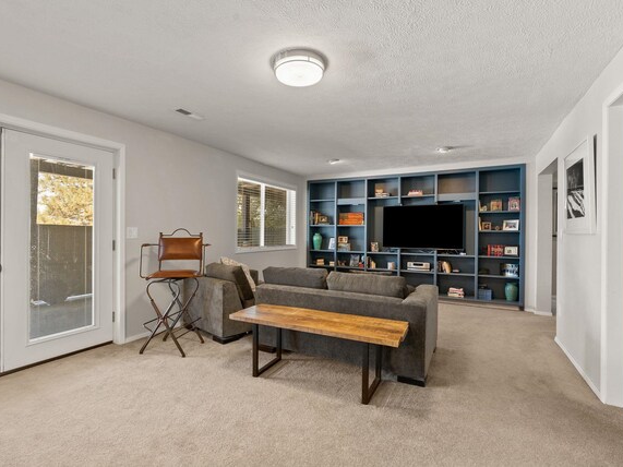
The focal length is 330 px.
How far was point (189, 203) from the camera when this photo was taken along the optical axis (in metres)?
4.20

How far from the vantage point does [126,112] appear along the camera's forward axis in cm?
323

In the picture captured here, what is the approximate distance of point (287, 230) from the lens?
6.65m

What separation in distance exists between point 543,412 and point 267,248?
441 cm

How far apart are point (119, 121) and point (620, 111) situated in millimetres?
4218

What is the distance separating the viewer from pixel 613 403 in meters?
2.31

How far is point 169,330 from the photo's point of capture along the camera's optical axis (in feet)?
10.7

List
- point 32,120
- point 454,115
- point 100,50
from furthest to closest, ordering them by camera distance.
1. point 454,115
2. point 32,120
3. point 100,50

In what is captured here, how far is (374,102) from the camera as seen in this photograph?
3.00 meters

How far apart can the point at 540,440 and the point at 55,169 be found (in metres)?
4.15

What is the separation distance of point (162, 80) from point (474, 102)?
2.65 meters

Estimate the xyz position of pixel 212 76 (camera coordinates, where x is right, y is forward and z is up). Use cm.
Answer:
(-76, 249, 119)

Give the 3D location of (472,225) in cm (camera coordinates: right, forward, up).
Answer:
(273, 566, 14)

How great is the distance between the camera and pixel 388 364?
264cm

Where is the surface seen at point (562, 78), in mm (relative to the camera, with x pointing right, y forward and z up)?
(1873, 2512, 1163)

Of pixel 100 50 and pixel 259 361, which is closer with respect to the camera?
pixel 100 50

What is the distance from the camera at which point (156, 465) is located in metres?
1.66

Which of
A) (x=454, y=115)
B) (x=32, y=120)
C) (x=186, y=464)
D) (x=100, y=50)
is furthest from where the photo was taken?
(x=454, y=115)

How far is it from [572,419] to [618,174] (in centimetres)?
164

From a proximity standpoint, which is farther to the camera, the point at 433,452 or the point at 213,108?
the point at 213,108

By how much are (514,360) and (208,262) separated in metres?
3.67

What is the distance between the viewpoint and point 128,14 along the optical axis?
1770mm

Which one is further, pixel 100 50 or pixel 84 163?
pixel 84 163
